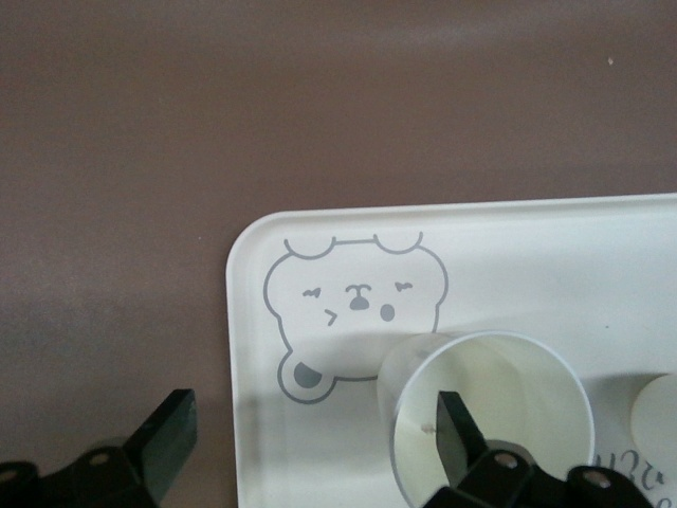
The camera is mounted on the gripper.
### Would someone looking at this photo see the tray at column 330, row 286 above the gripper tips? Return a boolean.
True.

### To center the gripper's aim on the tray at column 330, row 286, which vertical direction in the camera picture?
Nudge it up.

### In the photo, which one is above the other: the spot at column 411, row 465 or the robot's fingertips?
The robot's fingertips appear above the spot at column 411, row 465 in the photo.

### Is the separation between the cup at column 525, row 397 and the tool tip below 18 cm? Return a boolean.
True

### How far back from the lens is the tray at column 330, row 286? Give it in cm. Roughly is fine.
That's 23 cm.

